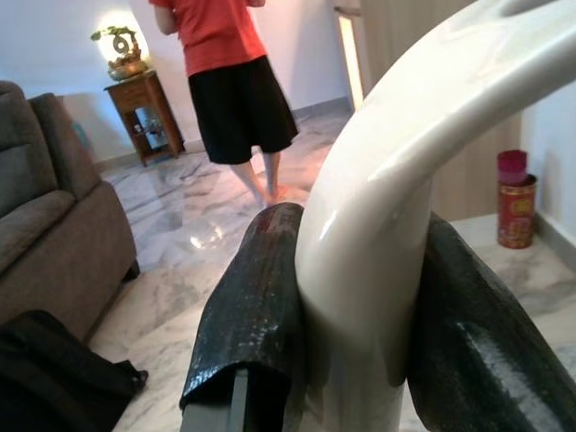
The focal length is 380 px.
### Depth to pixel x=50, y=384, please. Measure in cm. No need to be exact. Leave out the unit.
94

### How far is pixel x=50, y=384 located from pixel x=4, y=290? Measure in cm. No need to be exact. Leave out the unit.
27

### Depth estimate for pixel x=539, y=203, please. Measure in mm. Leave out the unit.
1164

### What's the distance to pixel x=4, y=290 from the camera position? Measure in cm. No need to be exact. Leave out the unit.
97

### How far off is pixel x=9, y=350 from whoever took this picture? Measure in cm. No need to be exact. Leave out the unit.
91

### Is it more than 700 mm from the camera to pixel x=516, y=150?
yes

